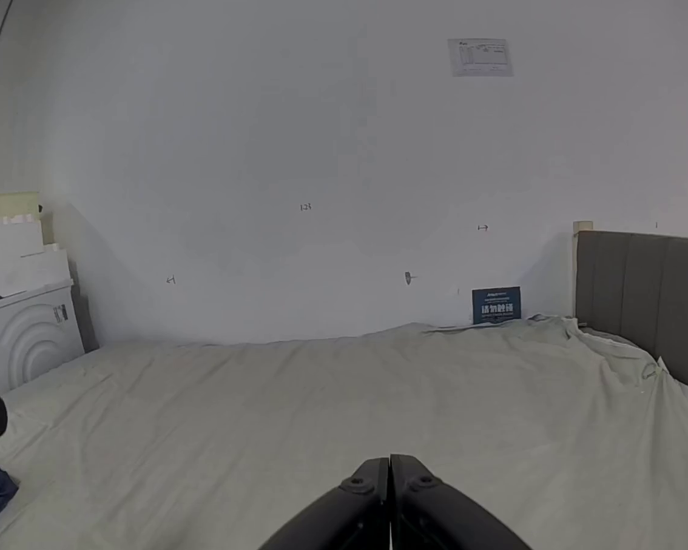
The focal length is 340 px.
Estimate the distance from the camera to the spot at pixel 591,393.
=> 0.490 m
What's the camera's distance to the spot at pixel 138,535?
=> 0.333 m
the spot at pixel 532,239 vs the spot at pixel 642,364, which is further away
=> the spot at pixel 532,239
